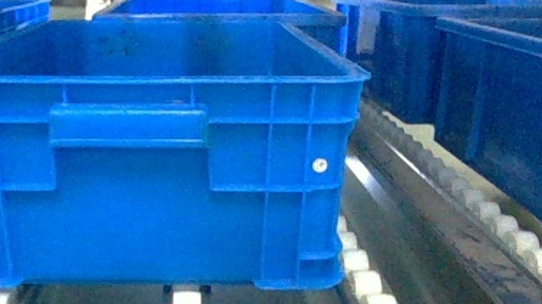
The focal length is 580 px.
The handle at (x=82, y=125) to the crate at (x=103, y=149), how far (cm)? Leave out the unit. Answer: 2.7
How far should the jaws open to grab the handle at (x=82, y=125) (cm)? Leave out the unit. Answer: 2.7
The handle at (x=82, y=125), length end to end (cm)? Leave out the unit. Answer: 10.1
